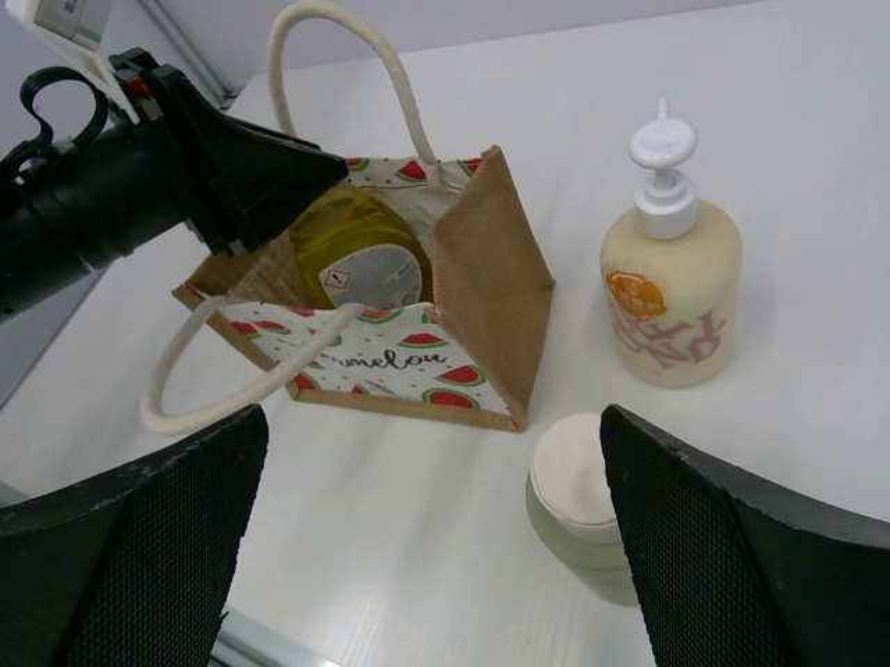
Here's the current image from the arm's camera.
Q: how far the canvas bag near (455, 360) from gripper fingers
(1) 20.0cm
(2) 34.7cm
A: 1
Q: Along the gripper's pointing direction, how far is the fingertip plane from the white cap near (662, 145)?
(1) 7.8cm
(2) 14.6cm
A: 2
Q: how far forward along the approach axis is the yellow bottle near (359, 253) relative to the finger tips
(1) 6.3cm
(2) 40.3cm
(3) 21.7cm
(4) 11.7cm
A: 3
Q: What's the lateral misalignment of the cream pump bottle near (672, 253) relative to the jaws?
(1) left by 12.4cm
(2) right by 12.4cm
A: 2
